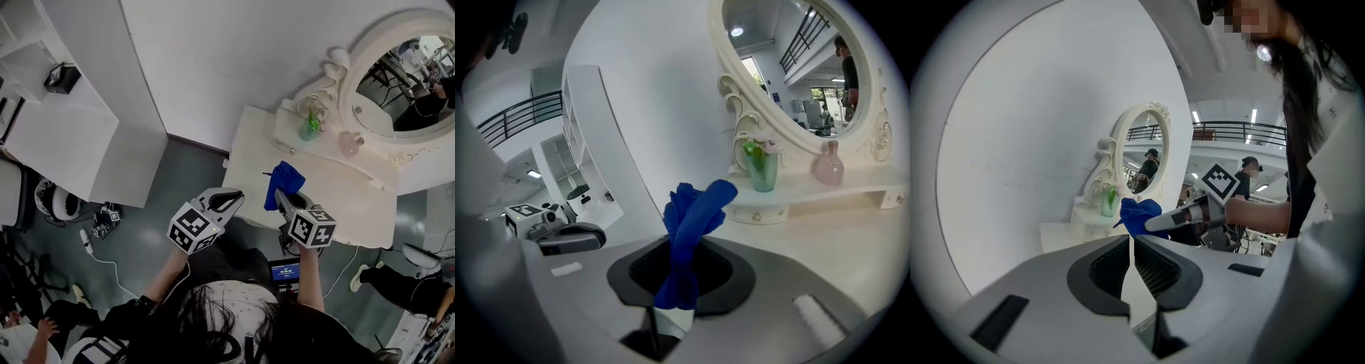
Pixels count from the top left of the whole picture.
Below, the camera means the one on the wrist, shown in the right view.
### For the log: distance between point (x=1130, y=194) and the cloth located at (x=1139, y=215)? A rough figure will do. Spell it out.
Three hundred eighty-one millimetres

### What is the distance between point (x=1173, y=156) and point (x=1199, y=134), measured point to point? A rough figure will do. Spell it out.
Three thousand one hundred ninety-two millimetres

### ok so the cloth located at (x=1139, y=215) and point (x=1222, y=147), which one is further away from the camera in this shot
Point (x=1222, y=147)

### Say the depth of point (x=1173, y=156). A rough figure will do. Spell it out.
Nine hundred thirty-three millimetres

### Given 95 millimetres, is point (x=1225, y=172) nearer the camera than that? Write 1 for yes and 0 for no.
0

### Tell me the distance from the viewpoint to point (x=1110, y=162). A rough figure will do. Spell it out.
Four hundred fifty-seven millimetres

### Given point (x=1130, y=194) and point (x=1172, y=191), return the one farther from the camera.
Point (x=1172, y=191)

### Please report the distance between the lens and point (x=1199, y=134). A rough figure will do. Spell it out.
Three thousand one hundred fifty-eight millimetres

